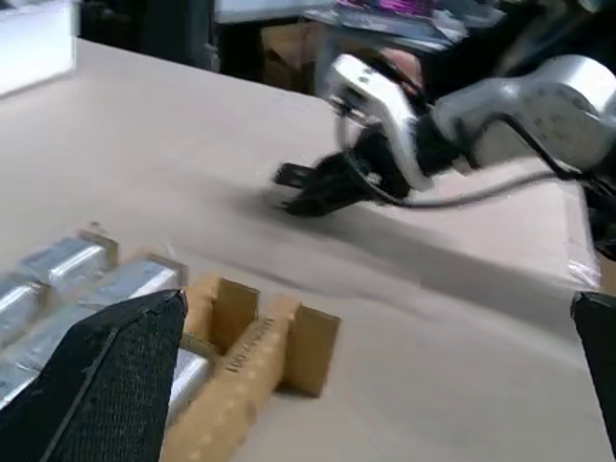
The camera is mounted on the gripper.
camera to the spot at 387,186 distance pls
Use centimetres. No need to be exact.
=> 43cm
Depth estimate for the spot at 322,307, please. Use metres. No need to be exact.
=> 0.36m
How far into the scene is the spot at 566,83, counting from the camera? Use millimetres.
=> 340mm
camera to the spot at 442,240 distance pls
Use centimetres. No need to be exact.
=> 45cm
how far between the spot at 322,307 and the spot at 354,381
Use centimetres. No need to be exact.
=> 7cm
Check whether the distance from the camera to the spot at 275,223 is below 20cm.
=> no
